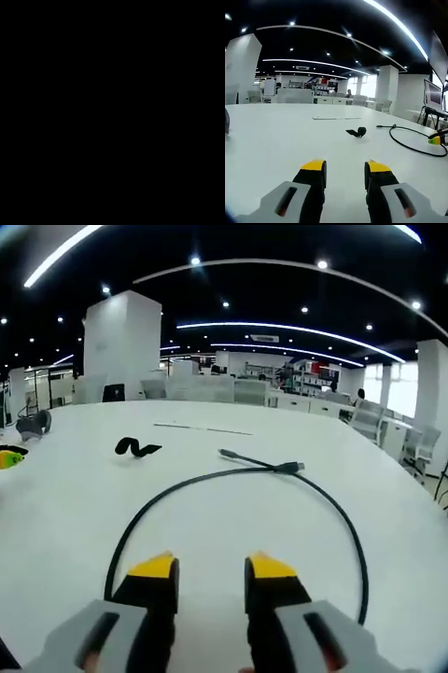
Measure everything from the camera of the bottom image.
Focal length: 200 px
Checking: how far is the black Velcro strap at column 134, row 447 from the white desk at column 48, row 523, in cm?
about 19.7 cm
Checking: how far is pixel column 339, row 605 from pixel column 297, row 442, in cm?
about 40.3 cm
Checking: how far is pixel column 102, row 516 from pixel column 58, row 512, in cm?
about 6.7 cm
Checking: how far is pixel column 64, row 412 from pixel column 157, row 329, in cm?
about 280.2 cm
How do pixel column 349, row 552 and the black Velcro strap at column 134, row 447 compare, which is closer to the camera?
pixel column 349, row 552
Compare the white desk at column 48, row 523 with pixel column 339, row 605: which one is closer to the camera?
pixel column 339, row 605
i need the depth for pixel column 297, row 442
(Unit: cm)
about 46.3 cm
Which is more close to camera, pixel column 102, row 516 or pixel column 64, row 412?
pixel column 102, row 516
